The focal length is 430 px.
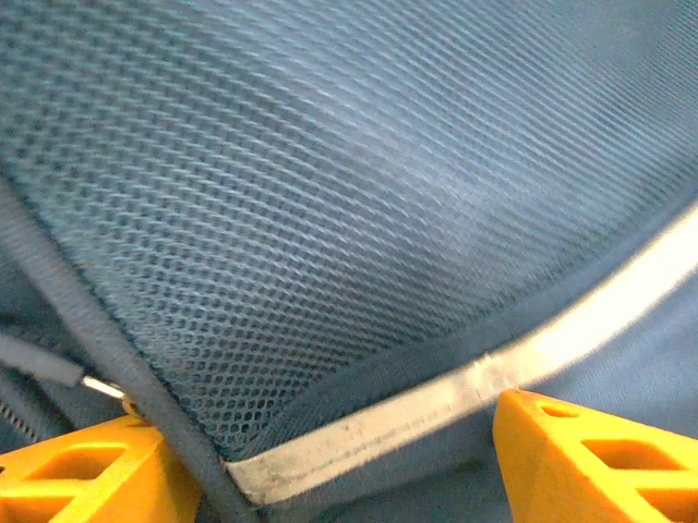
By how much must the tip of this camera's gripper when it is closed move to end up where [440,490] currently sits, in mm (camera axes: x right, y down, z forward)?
(21, 19, 3)

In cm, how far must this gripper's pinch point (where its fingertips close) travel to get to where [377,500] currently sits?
2.1

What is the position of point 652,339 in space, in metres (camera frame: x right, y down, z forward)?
(0.080, 0.021, 0.109)

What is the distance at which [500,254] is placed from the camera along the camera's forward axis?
100mm

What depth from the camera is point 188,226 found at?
0.074m

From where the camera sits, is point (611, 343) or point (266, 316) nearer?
point (266, 316)

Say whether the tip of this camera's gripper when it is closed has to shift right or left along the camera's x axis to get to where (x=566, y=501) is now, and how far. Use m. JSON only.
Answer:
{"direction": "right", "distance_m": 0.034}

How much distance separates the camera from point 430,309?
96mm

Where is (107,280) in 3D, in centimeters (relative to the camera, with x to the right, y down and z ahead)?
(-4.0, 0.4, 7.0)

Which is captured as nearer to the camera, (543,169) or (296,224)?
(296,224)

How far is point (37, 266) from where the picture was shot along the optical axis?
0.218ft

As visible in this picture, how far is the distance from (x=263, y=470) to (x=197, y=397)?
21 millimetres

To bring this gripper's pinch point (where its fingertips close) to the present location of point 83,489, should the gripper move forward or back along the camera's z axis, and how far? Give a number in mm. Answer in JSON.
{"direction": "back", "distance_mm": 35}

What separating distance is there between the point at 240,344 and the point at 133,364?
0.018 m

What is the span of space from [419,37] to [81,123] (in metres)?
0.068

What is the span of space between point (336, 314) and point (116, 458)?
0.047 m

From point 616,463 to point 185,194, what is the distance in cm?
8.8

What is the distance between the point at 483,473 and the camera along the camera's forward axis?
0.324ft

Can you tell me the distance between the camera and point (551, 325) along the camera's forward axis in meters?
0.105

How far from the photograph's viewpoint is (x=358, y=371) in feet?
0.310

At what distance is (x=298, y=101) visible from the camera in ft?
0.255

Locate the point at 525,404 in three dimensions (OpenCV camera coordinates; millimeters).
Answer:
(35, 28, 82)

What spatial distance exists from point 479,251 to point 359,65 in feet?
0.156

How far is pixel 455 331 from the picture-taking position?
0.098m
